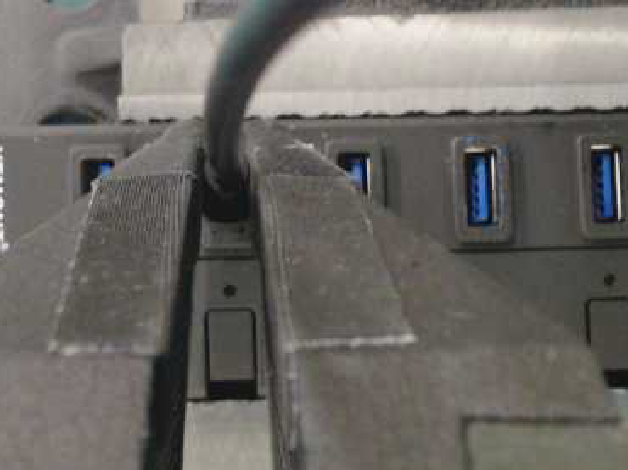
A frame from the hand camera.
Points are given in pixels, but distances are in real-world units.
Let me check the distance from the point at (474, 100) to the point at (593, 4). A rough figure will do.
1 inch
What's the distance to the point at (562, 316) from the camera position?
A) 7 inches
B) 14 inches
C) 26 inches
A)
How far apart, point to point, are the point at (223, 343) and the point at (562, 316)?
A) 4 inches
B) 7 inches
C) 2 inches
C)
How far does the point at (518, 246) lie from the point of view of this shot?
A) 4 inches
B) 7 inches
C) 12 inches
B)
Estimate the distance from the camera to the point at (474, 100).
A) 2 inches
B) 7 inches
C) 3 inches
D) 4 inches
B)
what depth is the point at (593, 4) at
A) 14 inches
B) 8 inches
B)
Are the camera and the point at (223, 343) less than 6 inches apart?
A) No
B) Yes
A)
